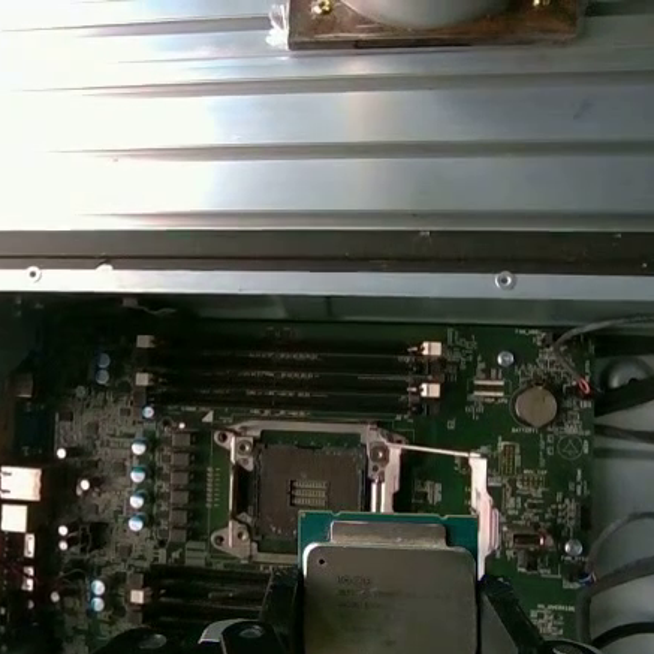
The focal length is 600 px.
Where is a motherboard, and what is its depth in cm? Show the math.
Pixel: (204, 433)
Edges: (51, 490), (591, 461)
Apparent span = sqrt((591 - 51)^2 + (490 - 461)^2) = 541 px
Real span ≈ 28.5 cm
Distance = focal length * real span / apparent span = 600 * 28.5 / 541 = 31.6 cm
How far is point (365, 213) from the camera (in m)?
0.327
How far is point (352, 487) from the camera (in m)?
0.310
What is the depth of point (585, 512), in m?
0.297
